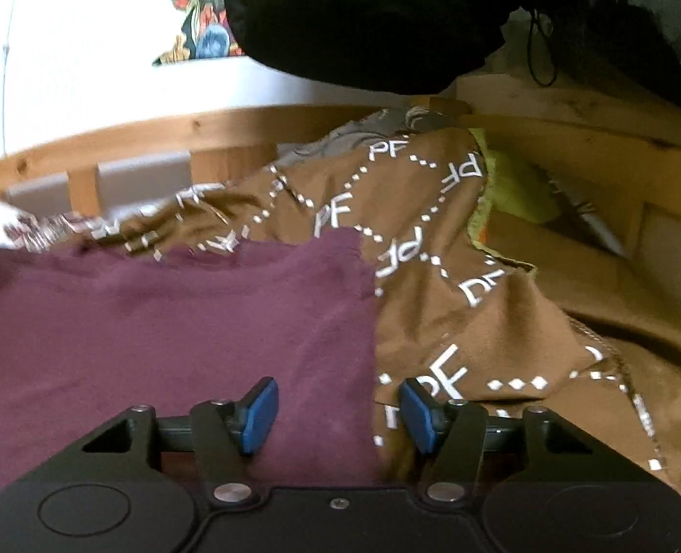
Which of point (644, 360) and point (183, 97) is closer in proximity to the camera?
point (644, 360)

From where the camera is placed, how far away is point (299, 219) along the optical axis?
0.275 metres

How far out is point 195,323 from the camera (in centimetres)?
22.0

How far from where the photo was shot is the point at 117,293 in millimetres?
240

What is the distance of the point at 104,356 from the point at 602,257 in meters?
0.347

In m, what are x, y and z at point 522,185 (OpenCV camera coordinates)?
(0.153, -0.079, 0.274)

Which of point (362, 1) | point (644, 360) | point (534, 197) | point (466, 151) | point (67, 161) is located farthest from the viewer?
point (67, 161)

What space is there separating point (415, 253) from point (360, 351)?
0.238ft

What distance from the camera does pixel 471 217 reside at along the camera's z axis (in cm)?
22.7

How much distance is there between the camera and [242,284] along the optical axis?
0.762 feet

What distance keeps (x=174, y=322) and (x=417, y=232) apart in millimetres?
169

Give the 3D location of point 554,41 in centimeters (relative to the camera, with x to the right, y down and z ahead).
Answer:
(18.1, -20.5, 22.2)

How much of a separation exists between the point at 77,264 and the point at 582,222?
1.472ft

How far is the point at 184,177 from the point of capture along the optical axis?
0.459 meters

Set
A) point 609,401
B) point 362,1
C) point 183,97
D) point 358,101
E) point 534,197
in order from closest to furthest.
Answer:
1. point 609,401
2. point 362,1
3. point 534,197
4. point 183,97
5. point 358,101

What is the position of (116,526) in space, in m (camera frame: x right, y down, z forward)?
(-0.035, 0.038, 0.038)

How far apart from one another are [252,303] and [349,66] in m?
0.196

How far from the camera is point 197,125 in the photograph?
42.9 centimetres

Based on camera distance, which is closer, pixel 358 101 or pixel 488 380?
pixel 488 380

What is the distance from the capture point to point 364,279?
205 mm

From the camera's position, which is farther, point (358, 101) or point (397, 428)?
point (358, 101)

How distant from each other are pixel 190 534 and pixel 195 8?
61.6 cm

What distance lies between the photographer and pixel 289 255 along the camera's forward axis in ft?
0.761
